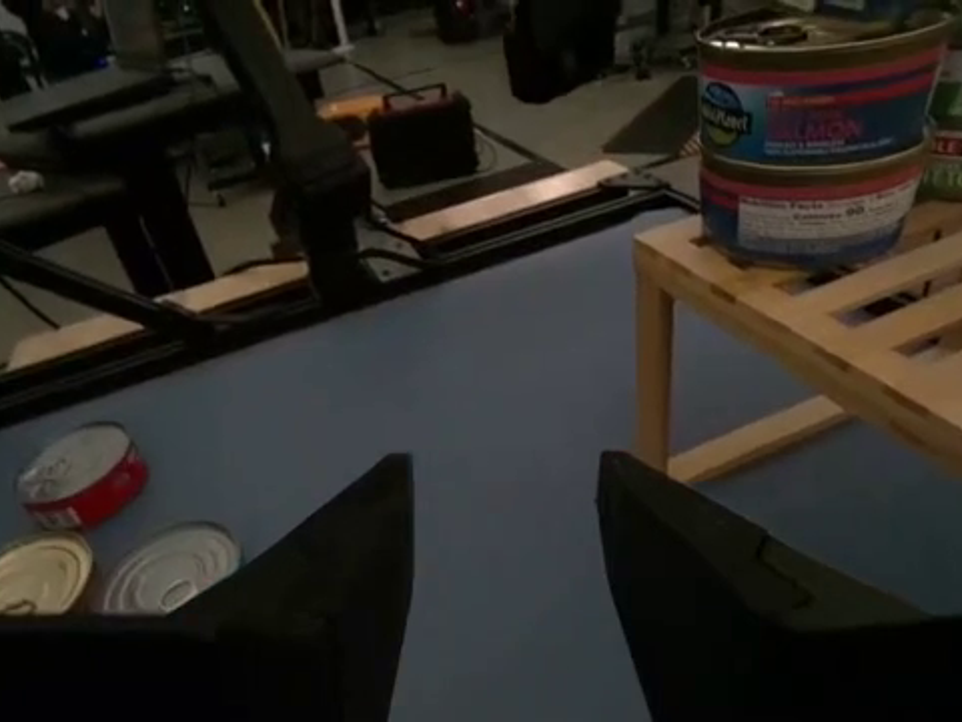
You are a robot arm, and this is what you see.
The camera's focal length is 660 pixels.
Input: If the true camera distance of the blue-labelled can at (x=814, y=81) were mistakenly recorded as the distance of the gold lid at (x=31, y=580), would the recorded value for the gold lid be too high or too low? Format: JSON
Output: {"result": "too low"}
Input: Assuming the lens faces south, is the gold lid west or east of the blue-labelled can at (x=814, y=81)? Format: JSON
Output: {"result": "east"}
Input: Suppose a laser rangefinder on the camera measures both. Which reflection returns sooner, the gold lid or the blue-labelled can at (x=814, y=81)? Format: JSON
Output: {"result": "the blue-labelled can"}
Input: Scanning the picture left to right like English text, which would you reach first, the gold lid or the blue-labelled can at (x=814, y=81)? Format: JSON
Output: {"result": "the gold lid"}
